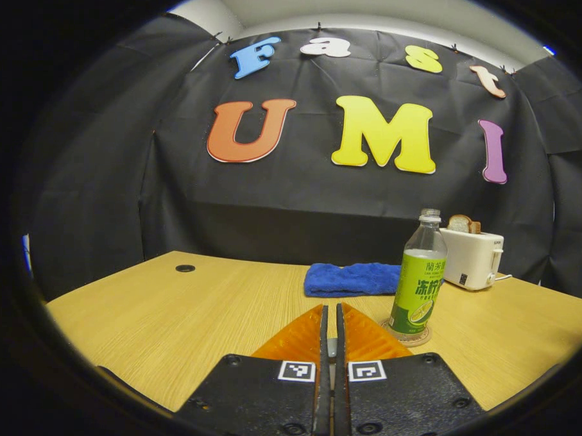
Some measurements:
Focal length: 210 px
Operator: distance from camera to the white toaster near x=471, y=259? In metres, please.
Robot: 0.319 m.
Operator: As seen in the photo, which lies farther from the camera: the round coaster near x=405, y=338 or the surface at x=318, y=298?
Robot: The surface at x=318, y=298.
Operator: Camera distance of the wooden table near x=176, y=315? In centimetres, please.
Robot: 25.3 cm.
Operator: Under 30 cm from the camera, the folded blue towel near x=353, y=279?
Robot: No.
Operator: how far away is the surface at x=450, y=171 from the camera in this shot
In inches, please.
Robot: 19.8 in.
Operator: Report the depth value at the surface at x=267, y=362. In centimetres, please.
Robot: 6.6 cm.
